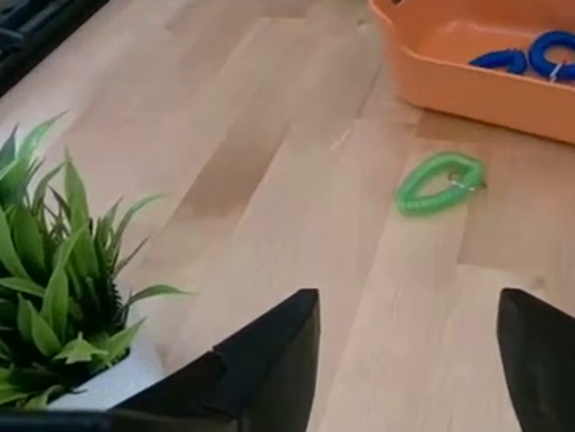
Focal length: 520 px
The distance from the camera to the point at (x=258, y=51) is 46.7 cm.
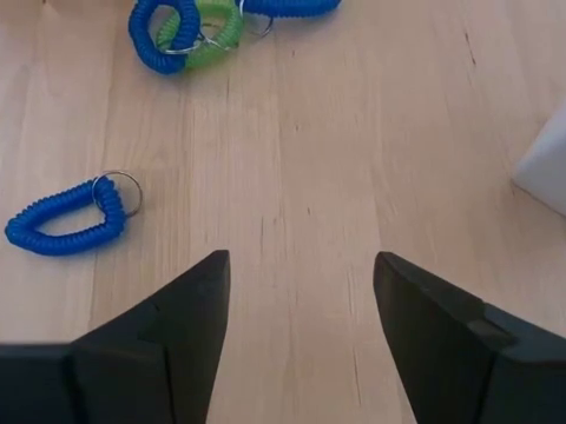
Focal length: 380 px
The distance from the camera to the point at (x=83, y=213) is 18.8 cm.
